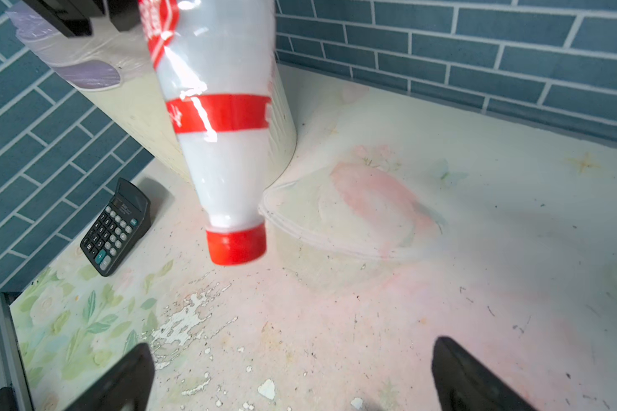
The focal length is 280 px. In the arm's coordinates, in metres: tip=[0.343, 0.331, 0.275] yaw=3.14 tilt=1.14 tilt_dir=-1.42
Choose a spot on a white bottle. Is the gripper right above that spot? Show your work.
White bottle: at (224, 173)
Where the gripper would land: (364, 399)
Offset right in the image ≈ -0.021 m
Offset up in the image ≈ 0.064 m
Image right, in the arm's axes = (cos(yaw), sin(yaw)) = (cos(3.14), sin(3.14)) = (-1.000, 0.002)
Image up, in the arm's axes = (-sin(yaw), cos(yaw)) = (-0.002, -1.000)
Move = offset right × image right + offset up × image up = -0.021 × (-1.000, 0.002) + 0.064 × (-0.002, -1.000) = (0.021, -0.064) m
Target = tip + move = (0.343, 0.331) + (0.021, -0.064) = (0.364, 0.267) m
Length of the move = √(0.021² + (-0.064)²) = 0.067 m
Lined up (within 0.02 m)? 0.067 ≥ 0.02, so no
